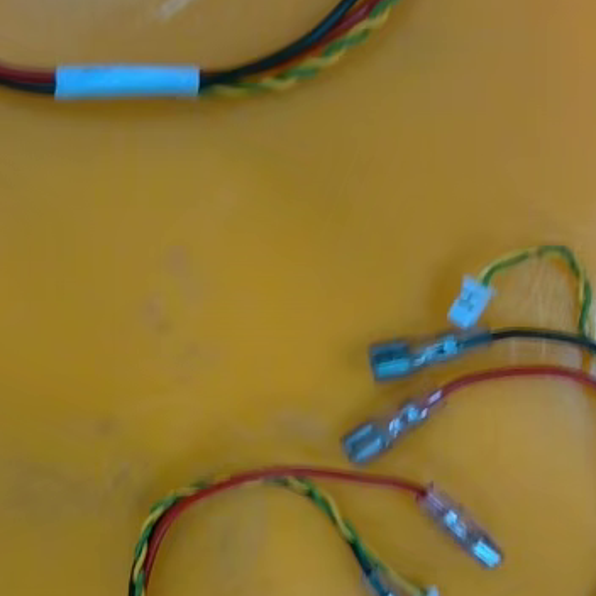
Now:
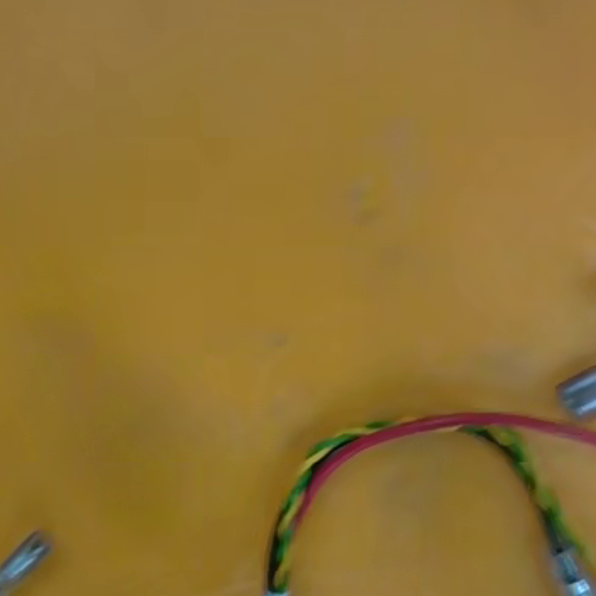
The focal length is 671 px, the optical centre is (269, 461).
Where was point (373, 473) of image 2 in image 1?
[204, 523]
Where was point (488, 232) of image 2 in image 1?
[260, 326]
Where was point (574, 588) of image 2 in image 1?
out of view
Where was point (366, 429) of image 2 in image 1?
[190, 488]
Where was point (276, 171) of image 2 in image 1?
[87, 295]
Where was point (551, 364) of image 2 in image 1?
[330, 423]
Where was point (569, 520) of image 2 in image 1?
[372, 546]
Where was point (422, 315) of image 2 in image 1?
[220, 394]
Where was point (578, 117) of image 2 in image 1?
[312, 235]
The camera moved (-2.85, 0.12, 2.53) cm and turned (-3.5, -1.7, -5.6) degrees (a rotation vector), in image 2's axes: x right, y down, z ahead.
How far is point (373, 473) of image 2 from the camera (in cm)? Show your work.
Match in image 1: (204, 523)
Lens distortion: small
With the camera's turn undone = (204, 523) rotated by (3.5, 1.7, 5.6) degrees = (221, 476)
Shift in x = 221 - 373 = -152 px
Pixels from centre = 221 - 269 = -48 px
Depth = (focal length * move right - pixels from centre * move ahead) / shift = (671 * (-2.85) - (-48) * 2.53) / (-152) = (-1912.35 - (-121.44)) / (-152) = -1790.91 / (-152) = 11.8 cm
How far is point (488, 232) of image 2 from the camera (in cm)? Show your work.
Match in image 1: (260, 326)
Lens distortion: small
With the camera's turn undone = (260, 326) rotated by (3.5, 1.7, 5.6) degrees = (295, 284)
Shift in x = 295 - 488 = -193 px
Pixels from centre = 295 - 269 = 26 px
Depth = (focal length * move right - pixels from centre * move ahead) / shift = (671 * (-2.85) - 26 * 2.53) / (-193) = (-1912.35 - 65.78) / (-193) = -1978.13 / (-193) = 10.2 cm
